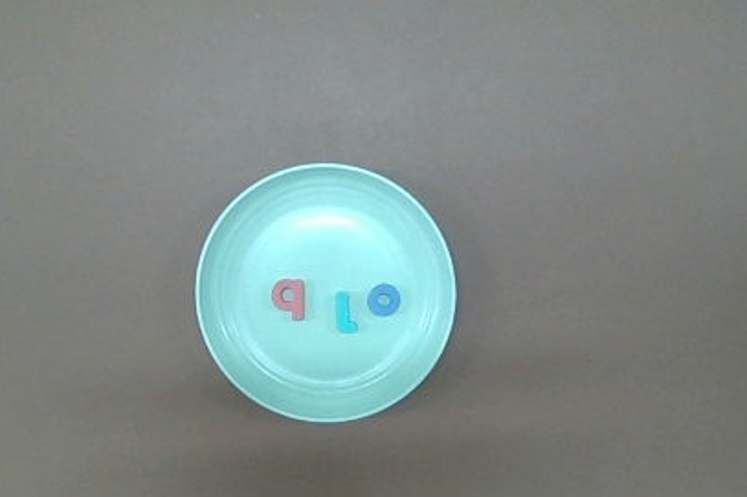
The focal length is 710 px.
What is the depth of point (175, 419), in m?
0.576
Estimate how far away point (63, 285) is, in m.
0.565
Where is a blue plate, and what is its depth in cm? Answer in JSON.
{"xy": [325, 272], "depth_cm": 55.5}
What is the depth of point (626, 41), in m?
0.537
